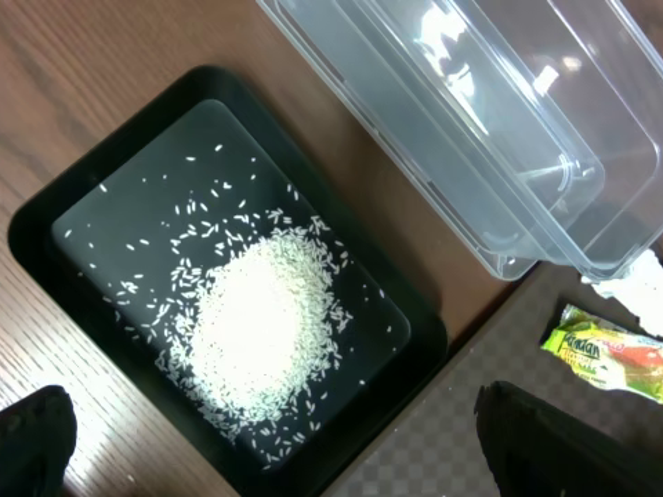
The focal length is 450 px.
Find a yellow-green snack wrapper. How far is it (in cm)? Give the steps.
Location: (623, 361)
Endpoints: (605, 388), (625, 329)
Span in pixels = √((625 − 605)² + (388 − 329)²) = 62 px
Actual span ≈ 5.3 cm
Distance = focal length × actual span / span in pixels = 450 × 5.3 / 62 = 38.5 cm
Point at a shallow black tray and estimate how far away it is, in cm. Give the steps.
Location: (206, 112)
Endpoints: (102, 142), (375, 435)
Span in pixels = √((375 − 102)² + (435 − 142)²) = 400 px
Actual span ≈ 29.3 cm
Distance = focal length × actual span / span in pixels = 450 × 29.3 / 400 = 33.0 cm
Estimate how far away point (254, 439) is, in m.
0.338
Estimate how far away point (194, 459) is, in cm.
33.3
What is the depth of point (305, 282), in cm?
34.6
